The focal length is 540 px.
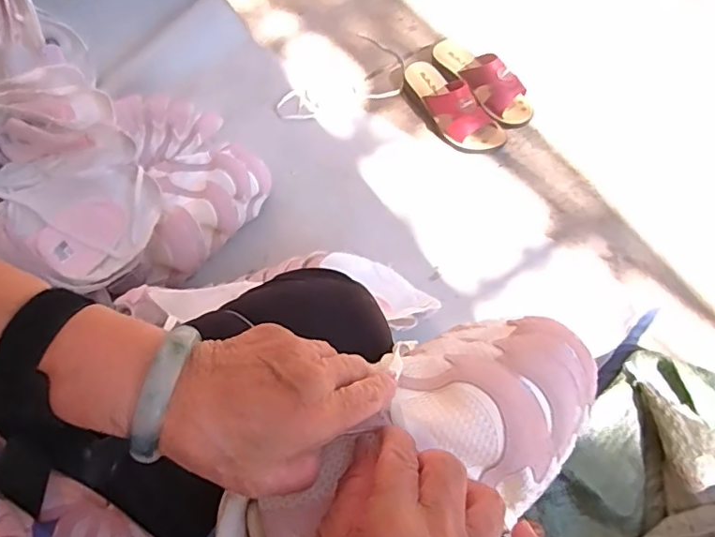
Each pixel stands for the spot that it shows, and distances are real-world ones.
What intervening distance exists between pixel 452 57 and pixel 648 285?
0.525 meters

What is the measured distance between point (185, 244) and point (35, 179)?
20.8 cm

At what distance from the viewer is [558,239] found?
0.901m

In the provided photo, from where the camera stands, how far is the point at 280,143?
0.971 metres

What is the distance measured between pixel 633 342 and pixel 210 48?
0.904m

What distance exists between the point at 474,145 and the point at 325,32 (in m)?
0.410

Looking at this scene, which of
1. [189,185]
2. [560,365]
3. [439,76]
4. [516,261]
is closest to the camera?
[560,365]

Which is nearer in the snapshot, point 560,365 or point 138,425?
point 138,425

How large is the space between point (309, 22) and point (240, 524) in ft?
3.386

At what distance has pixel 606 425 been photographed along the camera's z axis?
2.544 ft

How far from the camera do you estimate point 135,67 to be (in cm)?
99.8

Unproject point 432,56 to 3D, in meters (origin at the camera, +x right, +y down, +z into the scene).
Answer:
(0.139, -0.402, 1.036)

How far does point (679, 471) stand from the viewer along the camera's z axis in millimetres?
724

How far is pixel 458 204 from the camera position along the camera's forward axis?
3.068 feet

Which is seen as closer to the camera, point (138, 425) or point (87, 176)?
point (138, 425)

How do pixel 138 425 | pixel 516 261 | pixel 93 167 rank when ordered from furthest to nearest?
pixel 516 261 → pixel 93 167 → pixel 138 425

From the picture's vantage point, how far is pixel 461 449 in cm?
30.6

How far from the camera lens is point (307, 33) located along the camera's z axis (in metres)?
1.096

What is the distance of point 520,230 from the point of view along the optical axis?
0.906 meters

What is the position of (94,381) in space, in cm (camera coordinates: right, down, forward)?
(-11.9, 5.1, 23.5)

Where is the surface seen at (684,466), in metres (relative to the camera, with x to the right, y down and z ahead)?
(0.413, 0.252, 0.721)

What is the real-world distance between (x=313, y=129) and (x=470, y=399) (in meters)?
0.760
